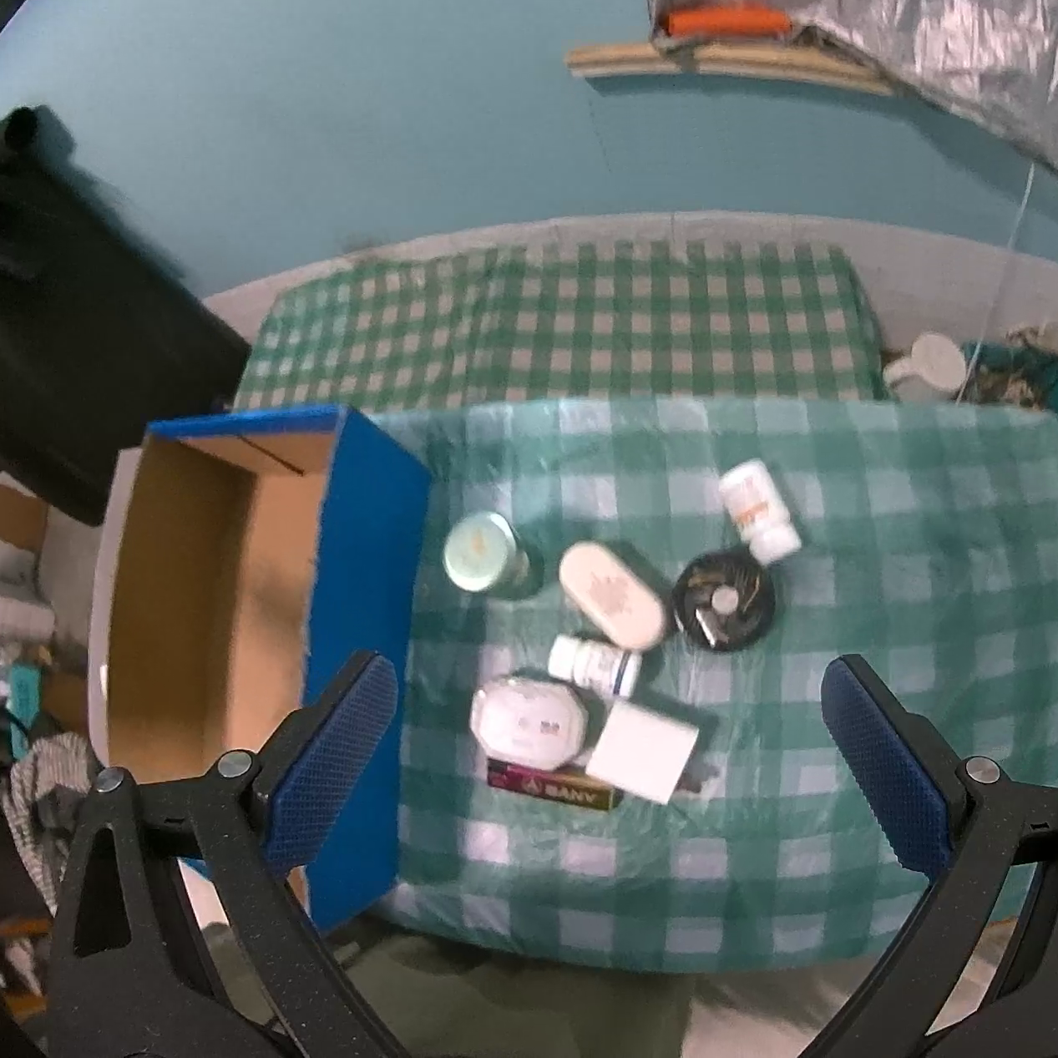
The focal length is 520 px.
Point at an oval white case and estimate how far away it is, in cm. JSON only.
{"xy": [610, 594], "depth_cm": 28.8}
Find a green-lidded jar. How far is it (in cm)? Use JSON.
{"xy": [483, 552], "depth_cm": 26.5}
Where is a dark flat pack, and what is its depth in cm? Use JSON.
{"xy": [556, 786], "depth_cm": 27.3}
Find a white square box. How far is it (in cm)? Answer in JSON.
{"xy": [645, 748], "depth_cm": 26.1}
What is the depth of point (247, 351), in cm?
109.8
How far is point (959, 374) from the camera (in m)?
0.77
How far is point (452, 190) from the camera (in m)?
0.69
